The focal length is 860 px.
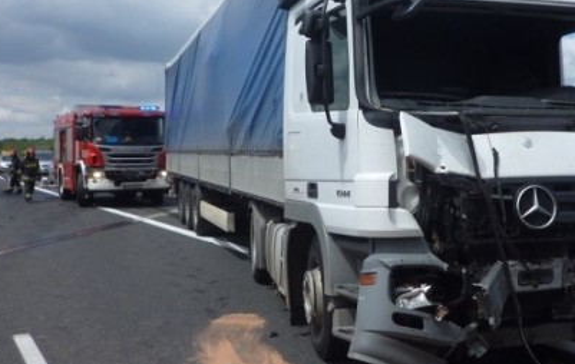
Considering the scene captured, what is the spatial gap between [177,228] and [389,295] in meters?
13.1

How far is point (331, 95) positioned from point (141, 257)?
842 centimetres

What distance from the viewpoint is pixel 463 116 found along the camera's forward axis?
5.29m

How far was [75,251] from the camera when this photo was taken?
14.6 metres

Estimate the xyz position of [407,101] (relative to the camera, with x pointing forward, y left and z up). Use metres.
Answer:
(5.74, -0.81, 0.54)

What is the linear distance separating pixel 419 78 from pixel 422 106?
61 centimetres

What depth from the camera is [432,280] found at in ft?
18.0

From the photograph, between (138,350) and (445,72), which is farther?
(138,350)

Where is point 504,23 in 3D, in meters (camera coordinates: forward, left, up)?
(6.35, -1.62, 1.19)

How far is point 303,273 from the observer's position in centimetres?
755

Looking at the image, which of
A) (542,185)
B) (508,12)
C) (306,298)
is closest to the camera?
(542,185)

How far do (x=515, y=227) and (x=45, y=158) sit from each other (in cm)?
5573

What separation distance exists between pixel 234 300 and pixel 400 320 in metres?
4.57

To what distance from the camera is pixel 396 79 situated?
6.06m

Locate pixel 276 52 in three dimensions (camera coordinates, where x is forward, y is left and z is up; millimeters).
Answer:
(8296, 108, 1246)

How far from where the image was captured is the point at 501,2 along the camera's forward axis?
19.6 feet

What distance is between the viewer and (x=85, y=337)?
8097 millimetres

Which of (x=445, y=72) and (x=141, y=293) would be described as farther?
(x=141, y=293)

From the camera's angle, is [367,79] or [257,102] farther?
[257,102]

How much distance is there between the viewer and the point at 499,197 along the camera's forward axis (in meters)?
5.09

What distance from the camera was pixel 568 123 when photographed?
216 inches

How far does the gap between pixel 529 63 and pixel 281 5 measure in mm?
2351

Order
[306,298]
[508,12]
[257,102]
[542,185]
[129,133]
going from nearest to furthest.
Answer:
[542,185]
[508,12]
[306,298]
[257,102]
[129,133]
